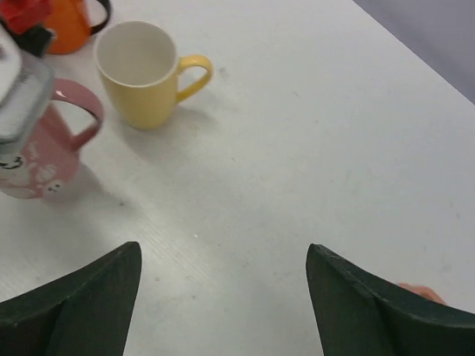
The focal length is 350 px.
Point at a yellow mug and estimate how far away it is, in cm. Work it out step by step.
Location: (140, 65)
Edge pixels: (109, 97), (172, 42)
Size in the image = √((172 - 109)² + (97 - 42)²) = 84 px
Physical size ≈ 8.5 cm
Distance = focal length × physical size / size in the image = 350 × 8.5 / 84 = 35.4 cm
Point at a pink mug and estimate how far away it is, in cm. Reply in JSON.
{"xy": [35, 172], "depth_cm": 28.3}
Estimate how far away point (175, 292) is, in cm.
36.9
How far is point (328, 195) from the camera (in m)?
0.430
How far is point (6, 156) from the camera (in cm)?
25.2
